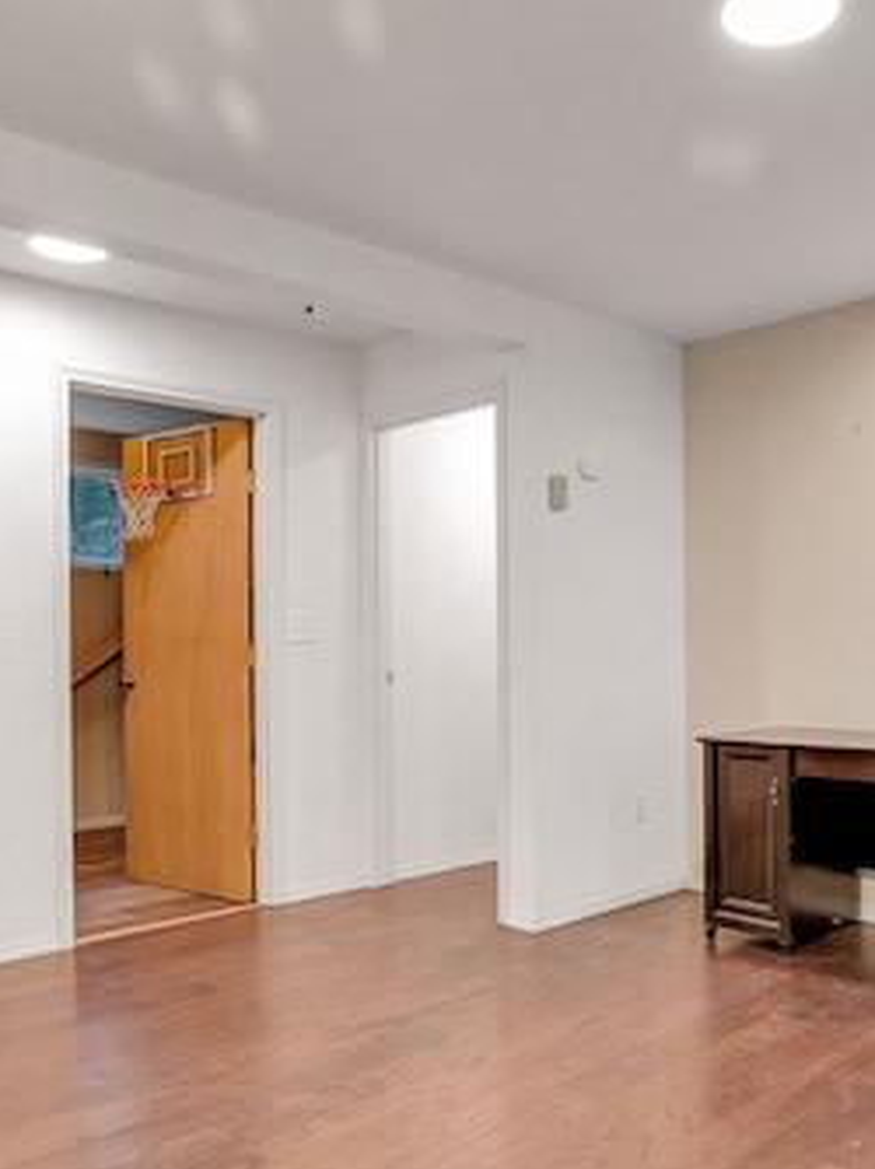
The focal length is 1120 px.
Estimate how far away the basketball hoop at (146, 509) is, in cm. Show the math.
Endpoints: (144, 478), (144, 540)
Actual span ≈ 28.5 cm
Span in the image = 540 - 478 = 62 px
Depth = focal length · actual span / span in the image = 1120 · 28.5 / 62 = 514.8 cm
